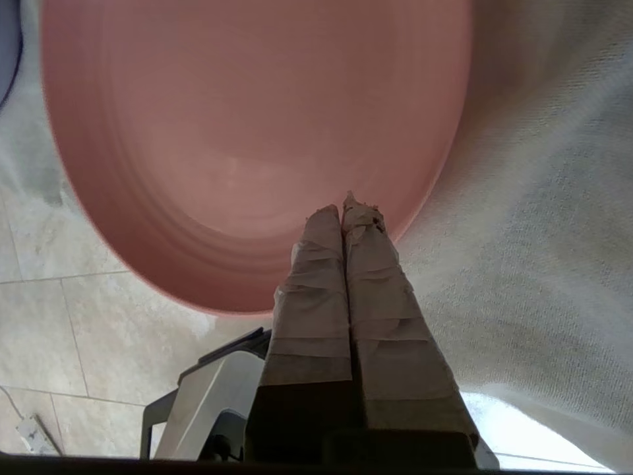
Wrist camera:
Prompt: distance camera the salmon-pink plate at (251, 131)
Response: approximately 18.0 centimeters

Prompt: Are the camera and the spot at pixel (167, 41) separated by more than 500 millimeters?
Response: no

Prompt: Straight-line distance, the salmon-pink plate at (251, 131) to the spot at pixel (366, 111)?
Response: approximately 5.3 centimeters

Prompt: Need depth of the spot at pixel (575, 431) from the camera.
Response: approximately 16.4 centimeters

